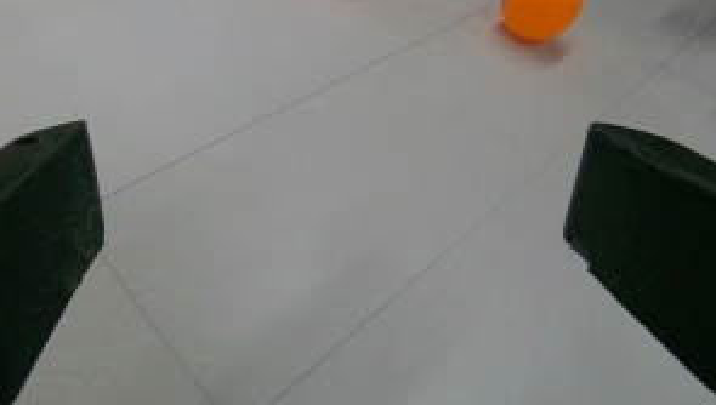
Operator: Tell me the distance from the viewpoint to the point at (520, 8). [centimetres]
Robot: 28.2 centimetres
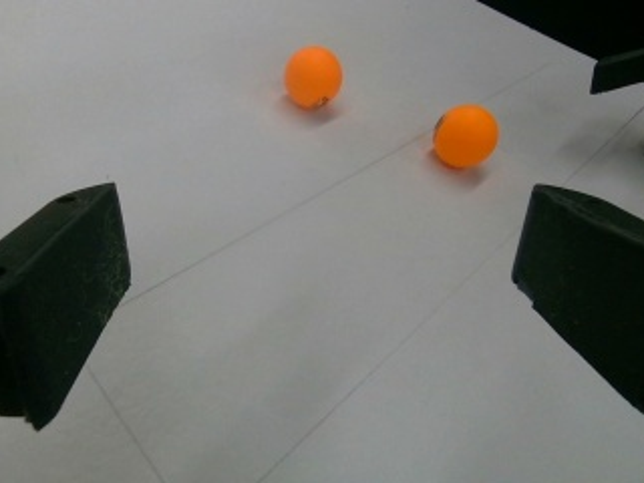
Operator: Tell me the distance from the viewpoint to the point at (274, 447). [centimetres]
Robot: 16.3 centimetres
